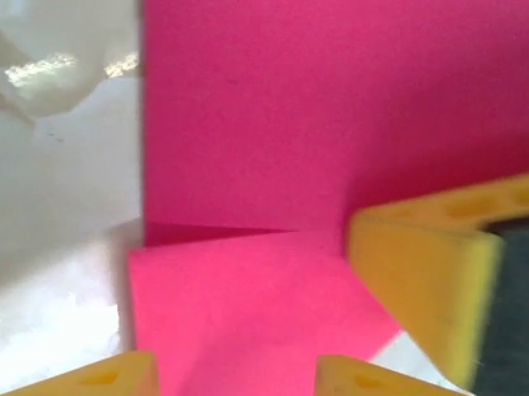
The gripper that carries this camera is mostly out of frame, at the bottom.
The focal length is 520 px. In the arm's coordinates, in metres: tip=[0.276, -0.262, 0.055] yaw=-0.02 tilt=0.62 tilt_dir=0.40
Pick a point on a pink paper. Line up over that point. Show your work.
Pink paper: at (237, 315)
Spot straight below the gripper: (149, 300)
Gap right in the image: about 0.023 m
Gap up in the image: about -0.008 m
Image right, in the arm's axes = (cos(yaw), sin(yaw)) = (cos(-0.02), sin(-0.02)) = (1.000, -0.020)
Image up, in the arm's axes = (-sin(yaw), cos(yaw)) = (0.020, 1.000)
Move = gap right * image right + gap up * image up = 0.023 * (1.000, -0.020) + (-0.008) * (0.020, 1.000) = (0.023, -0.008) m
New position = tip + move = (0.276, -0.262) + (0.023, -0.008) = (0.299, -0.270) m
Distance to move = sqrt(0.023^2 + (-0.008)^2) = 0.024 m
Lined up already (within 0.02 m)? 0.024 >= 0.02, so no
